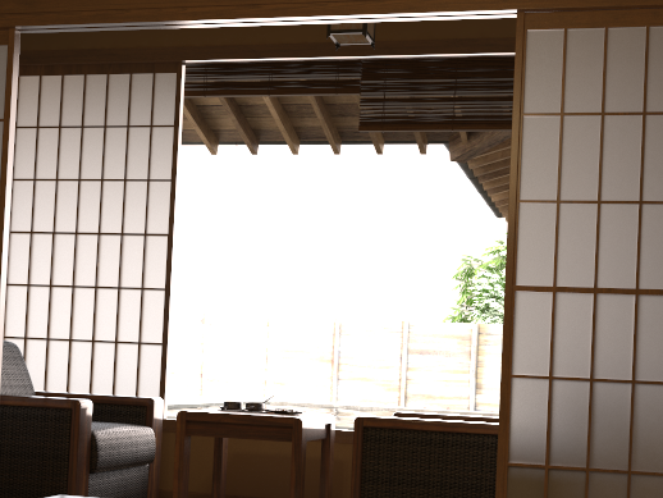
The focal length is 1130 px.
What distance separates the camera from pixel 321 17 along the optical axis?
409 centimetres

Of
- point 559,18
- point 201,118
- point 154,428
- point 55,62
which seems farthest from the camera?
point 201,118

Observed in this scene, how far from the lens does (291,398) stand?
12.0 metres

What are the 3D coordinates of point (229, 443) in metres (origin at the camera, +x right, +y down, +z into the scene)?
(-0.52, 0.99, 5.73)

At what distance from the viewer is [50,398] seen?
4555 millimetres

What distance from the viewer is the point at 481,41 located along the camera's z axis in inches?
222

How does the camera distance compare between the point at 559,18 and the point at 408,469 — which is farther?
the point at 408,469

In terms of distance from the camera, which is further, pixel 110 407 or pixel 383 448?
pixel 110 407

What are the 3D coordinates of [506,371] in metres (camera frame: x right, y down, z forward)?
(0.59, 0.41, 3.79)

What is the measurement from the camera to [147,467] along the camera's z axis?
17.0 ft

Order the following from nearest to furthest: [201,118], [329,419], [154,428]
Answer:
[329,419]
[154,428]
[201,118]

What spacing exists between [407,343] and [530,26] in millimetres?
8001

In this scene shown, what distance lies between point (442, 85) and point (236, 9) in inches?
72.0

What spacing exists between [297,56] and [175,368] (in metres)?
7.02

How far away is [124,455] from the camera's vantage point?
191 inches

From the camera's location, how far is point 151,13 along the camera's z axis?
424cm

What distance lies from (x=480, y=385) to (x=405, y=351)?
0.85 metres

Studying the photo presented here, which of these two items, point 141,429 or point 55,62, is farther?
point 55,62

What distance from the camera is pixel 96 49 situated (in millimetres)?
6156

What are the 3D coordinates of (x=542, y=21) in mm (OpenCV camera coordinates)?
(711, -766, 3914)

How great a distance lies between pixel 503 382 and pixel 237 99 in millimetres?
3930

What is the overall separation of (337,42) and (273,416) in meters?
1.62

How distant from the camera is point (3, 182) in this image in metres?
4.34
